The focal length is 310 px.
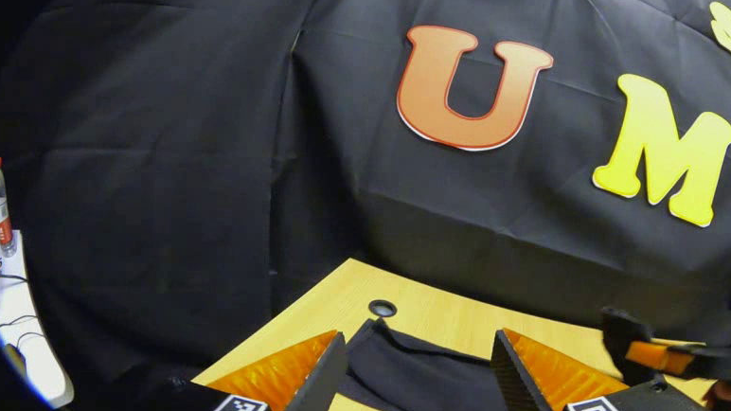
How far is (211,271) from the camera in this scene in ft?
2.373

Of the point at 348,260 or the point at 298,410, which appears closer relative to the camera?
the point at 298,410

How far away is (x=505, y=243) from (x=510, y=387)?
528 mm

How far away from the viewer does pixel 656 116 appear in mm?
378

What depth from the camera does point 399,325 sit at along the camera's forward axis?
489mm

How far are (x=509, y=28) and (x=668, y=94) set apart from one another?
1.276 feet

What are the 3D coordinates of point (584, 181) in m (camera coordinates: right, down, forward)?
(0.424, -0.060, 0.480)

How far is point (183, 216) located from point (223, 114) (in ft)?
0.956

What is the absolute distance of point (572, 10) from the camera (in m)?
0.421

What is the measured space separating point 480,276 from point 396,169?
1.072 feet

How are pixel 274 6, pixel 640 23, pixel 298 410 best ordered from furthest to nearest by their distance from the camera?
pixel 274 6
pixel 640 23
pixel 298 410

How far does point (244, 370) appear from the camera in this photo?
0.324ft

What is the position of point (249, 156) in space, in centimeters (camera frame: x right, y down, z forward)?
(-28.5, -13.3, 69.3)

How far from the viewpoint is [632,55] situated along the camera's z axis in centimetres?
37.5

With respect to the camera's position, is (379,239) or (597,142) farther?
(379,239)

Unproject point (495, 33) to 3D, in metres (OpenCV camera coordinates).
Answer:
(0.255, -0.429, 0.513)

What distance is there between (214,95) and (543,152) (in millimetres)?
735

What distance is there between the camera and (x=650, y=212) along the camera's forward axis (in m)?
0.422

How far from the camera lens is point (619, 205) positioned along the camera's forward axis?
0.452 meters

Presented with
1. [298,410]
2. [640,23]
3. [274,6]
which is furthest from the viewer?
[274,6]

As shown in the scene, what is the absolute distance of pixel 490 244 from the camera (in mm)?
583

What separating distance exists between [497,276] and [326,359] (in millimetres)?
578

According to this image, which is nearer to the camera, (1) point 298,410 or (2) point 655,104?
(1) point 298,410
